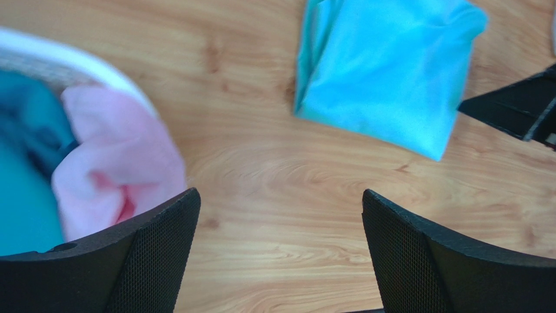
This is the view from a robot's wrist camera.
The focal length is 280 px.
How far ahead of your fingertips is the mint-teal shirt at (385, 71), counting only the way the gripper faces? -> 0.209 meters
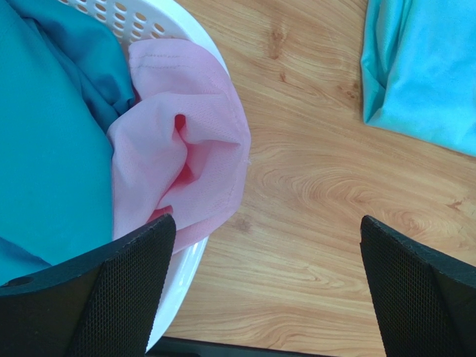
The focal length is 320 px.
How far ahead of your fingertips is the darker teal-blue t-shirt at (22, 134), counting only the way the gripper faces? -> 0.048 meters
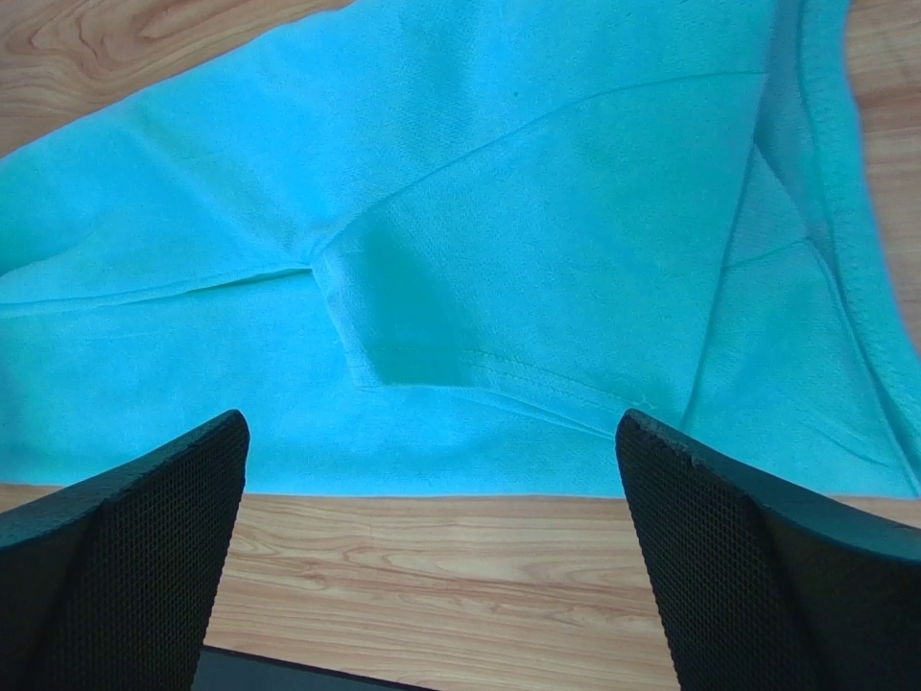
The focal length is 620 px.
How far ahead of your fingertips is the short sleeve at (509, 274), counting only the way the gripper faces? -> 0.099 meters
